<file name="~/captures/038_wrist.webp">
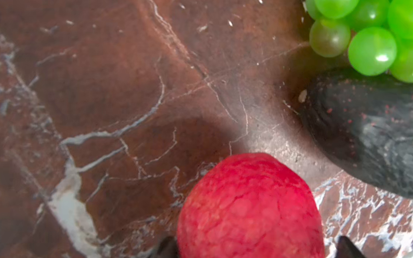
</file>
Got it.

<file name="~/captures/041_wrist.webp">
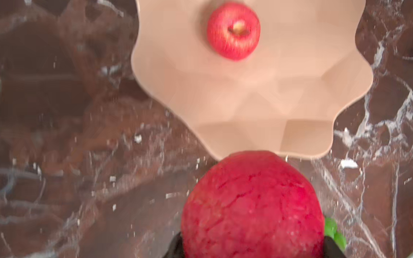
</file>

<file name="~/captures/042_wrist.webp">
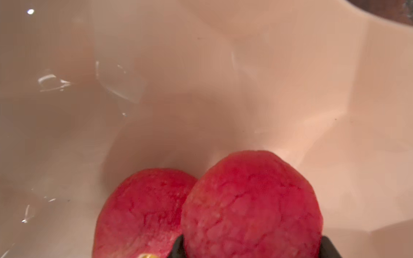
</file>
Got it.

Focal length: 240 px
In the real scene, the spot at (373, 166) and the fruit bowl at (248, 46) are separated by 8.6 centimeters, point to point.
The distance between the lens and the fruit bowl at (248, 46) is 11.3 centimeters.
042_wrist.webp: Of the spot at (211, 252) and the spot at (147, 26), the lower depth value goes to the spot at (211, 252).
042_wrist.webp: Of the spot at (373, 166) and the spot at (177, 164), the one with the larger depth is the spot at (177, 164).
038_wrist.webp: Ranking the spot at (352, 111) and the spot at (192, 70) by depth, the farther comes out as the spot at (192, 70).
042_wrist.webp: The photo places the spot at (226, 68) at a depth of 12.6 centimeters.
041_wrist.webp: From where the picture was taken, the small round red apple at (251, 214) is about 7.8 centimeters away.
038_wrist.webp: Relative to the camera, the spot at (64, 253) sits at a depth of 11.7 centimeters.
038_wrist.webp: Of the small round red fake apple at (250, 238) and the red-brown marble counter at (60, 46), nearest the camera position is the small round red fake apple.
